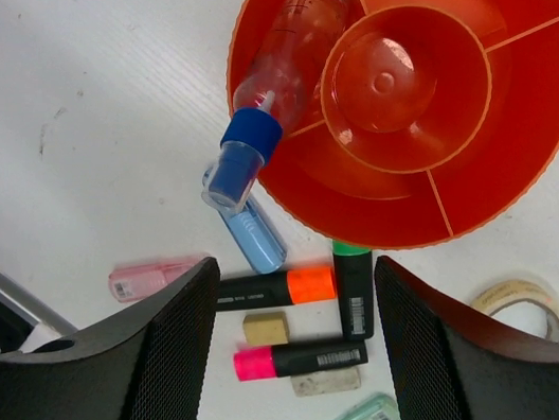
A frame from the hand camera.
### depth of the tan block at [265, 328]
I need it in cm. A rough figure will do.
32

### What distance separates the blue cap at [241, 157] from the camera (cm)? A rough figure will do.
17

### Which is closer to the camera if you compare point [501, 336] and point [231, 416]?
point [501, 336]

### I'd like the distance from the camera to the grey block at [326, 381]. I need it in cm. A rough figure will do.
33

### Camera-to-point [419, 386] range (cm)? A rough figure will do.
9

